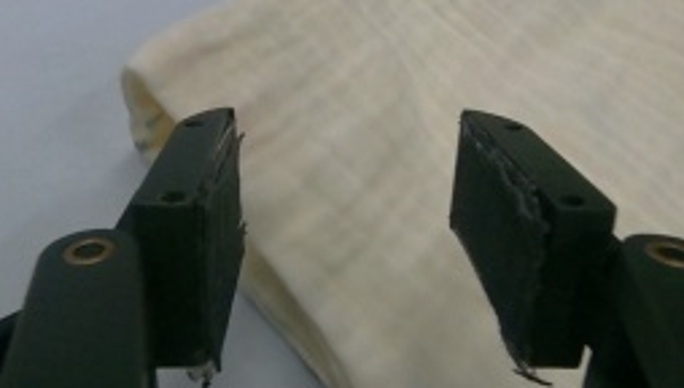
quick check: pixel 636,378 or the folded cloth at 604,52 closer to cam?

Pixel 636,378 is the nearer one.

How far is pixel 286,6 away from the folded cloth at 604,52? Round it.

9 cm or so.

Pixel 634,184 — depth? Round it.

Somewhere near 15 cm.

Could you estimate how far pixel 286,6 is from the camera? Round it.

About 15 cm.

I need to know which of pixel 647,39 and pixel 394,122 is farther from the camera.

That's pixel 647,39.

